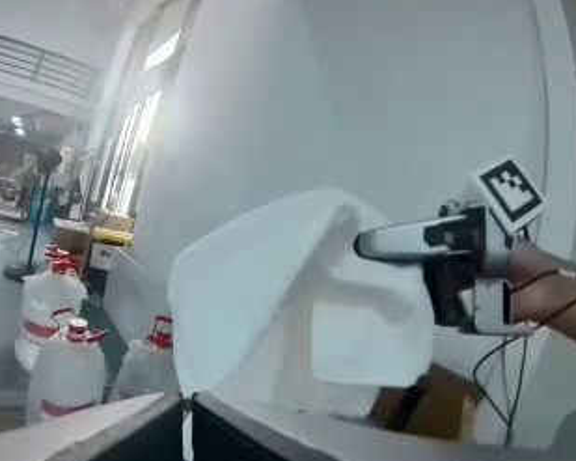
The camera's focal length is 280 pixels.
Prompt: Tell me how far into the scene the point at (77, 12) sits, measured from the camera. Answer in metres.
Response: 3.93

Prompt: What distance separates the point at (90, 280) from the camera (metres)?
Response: 1.91

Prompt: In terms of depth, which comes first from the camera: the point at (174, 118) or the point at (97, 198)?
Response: point at (174, 118)

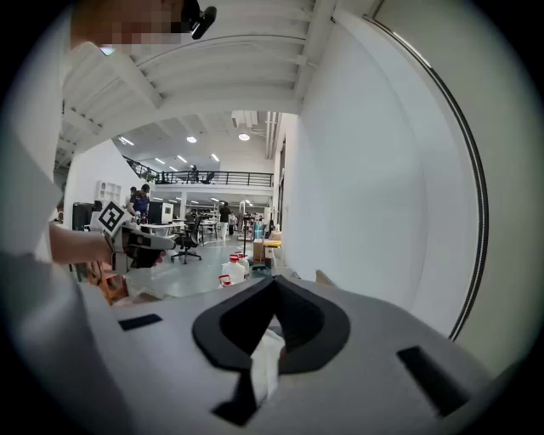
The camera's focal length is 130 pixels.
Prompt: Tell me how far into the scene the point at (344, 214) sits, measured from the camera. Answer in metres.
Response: 0.57

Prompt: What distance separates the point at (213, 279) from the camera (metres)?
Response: 1.88

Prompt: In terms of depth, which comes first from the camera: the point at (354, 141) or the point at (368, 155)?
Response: point at (368, 155)

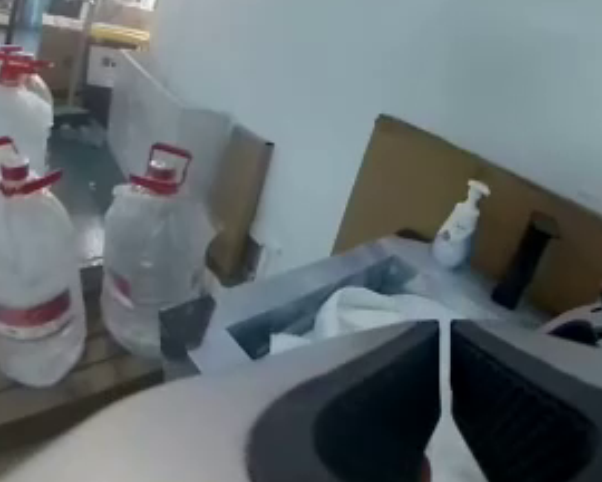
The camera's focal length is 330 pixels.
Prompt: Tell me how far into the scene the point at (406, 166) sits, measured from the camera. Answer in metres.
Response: 0.73

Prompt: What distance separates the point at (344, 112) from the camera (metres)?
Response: 0.86

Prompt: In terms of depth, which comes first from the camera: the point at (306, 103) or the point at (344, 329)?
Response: point at (344, 329)

